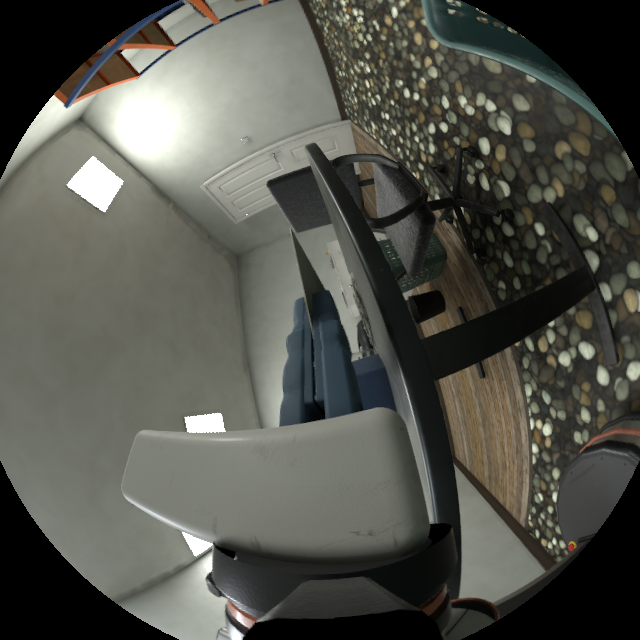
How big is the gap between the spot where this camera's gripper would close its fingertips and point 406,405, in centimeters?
9.7

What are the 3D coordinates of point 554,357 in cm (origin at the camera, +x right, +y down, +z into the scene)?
(95.9, 15.3, 46.0)

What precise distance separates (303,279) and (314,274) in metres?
0.055

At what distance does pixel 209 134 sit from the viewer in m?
1.501

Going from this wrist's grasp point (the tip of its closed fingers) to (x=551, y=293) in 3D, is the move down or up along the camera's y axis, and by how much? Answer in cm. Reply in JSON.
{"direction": "up", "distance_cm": 5.2}

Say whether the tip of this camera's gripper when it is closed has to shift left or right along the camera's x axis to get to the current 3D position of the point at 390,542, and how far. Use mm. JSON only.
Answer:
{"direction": "right", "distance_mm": 16}

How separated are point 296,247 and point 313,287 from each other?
0.101ft

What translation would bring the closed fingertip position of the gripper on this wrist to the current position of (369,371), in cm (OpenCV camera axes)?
(7.4, 8.3, 15.7)

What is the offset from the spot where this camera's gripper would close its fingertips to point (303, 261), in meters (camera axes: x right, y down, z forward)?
(-0.009, -0.031, 0.001)

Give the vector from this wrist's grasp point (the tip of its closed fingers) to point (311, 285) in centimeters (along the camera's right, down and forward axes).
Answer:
(-0.4, -1.5, 0.3)

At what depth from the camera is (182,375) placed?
1.810m

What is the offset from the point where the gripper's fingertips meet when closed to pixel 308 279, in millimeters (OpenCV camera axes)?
(-5, -18, -2)

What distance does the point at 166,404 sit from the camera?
58.16 inches

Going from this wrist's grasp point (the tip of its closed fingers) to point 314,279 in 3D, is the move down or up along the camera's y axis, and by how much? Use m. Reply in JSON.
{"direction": "up", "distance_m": 0.023}

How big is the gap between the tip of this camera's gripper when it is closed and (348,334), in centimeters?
272.6

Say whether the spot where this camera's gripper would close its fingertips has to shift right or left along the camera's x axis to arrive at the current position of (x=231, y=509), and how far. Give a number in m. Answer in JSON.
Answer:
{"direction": "left", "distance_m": 0.022}

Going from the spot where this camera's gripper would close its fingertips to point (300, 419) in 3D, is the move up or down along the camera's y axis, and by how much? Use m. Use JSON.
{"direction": "down", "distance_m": 0.042}

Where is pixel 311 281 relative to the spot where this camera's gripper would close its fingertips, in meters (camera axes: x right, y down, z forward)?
(-0.004, -0.018, 0.008)

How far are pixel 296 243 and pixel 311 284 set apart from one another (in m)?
0.030

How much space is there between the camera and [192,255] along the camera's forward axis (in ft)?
8.144
